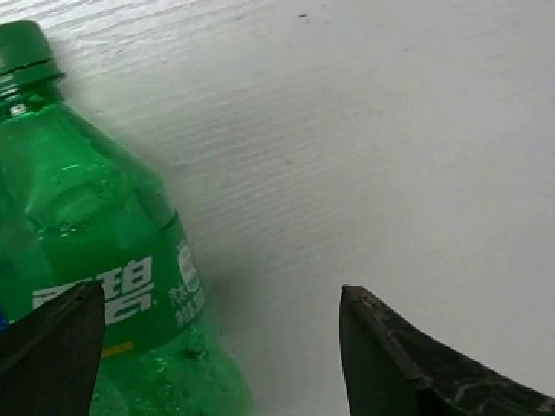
**To back off from the green bottle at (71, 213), should the gripper slide right or left?
Options: left | right**
right

**With a forward move of 60 mm, do the fingertips end up beyond where they'd be level with the green bottle?
Options: Yes | No**
Yes

